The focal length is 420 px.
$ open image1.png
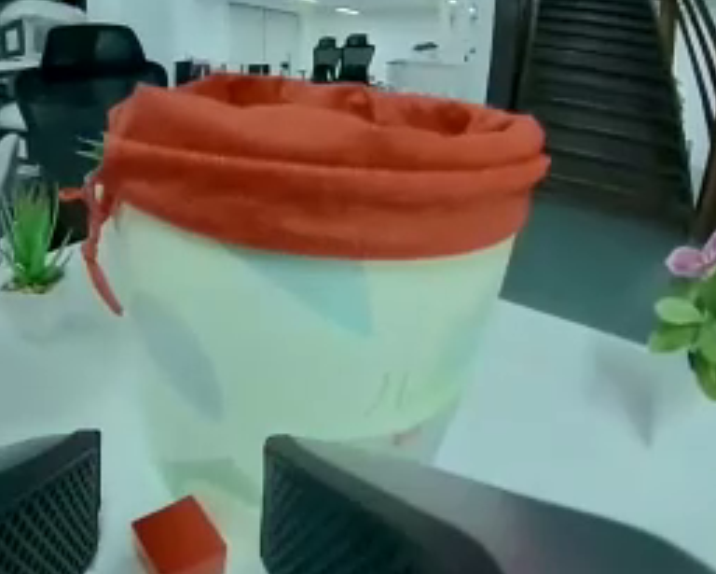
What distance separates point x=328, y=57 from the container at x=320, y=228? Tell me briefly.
Approximately 524.0 cm.
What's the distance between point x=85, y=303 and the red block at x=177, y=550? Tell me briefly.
roughly 25.8 cm
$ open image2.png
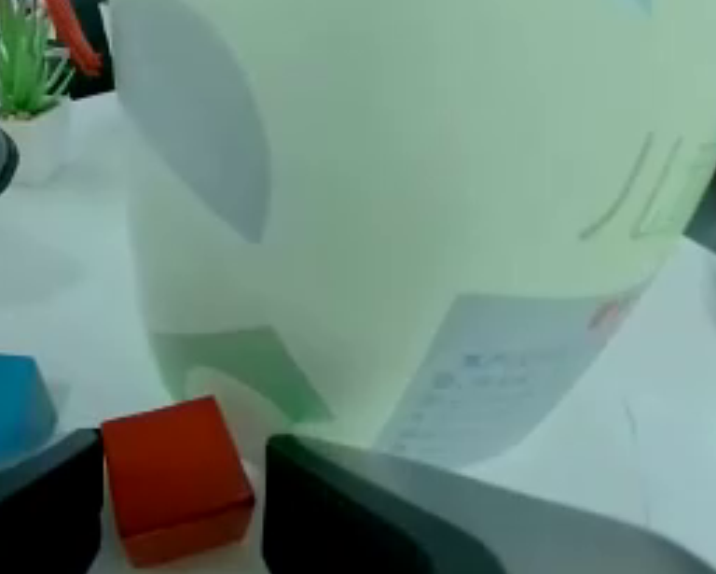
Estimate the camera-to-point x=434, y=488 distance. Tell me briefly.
It's roughly 7.7 cm from the lens.
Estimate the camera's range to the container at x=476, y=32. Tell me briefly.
It's about 4.8 cm away.
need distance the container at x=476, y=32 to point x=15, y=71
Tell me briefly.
Estimated: 24.5 cm.
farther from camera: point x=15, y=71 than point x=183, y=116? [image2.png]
Yes.
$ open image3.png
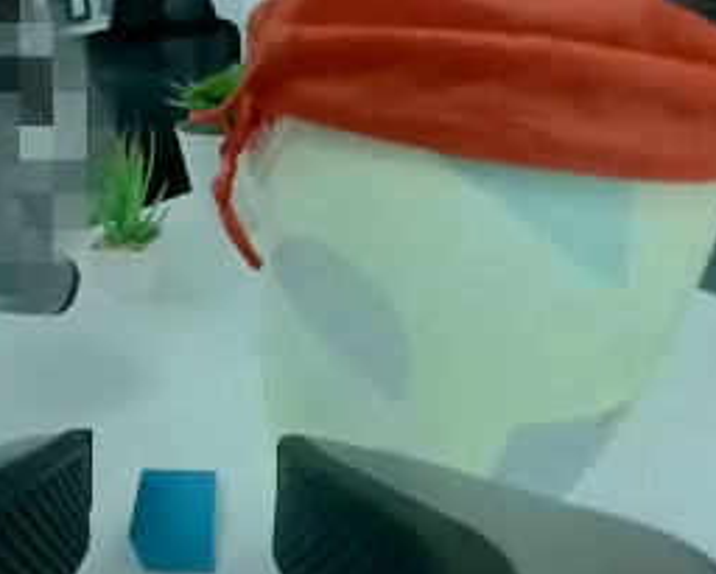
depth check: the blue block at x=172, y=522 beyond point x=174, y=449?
No.
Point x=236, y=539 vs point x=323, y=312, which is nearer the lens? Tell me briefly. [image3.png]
Point x=323, y=312, I think.
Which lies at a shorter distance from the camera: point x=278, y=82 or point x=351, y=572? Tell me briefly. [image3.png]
point x=351, y=572
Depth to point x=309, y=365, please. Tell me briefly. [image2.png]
8.7 cm.
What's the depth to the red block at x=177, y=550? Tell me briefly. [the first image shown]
14.6 cm or so.
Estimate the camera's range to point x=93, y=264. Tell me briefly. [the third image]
25.3 cm, roughly.
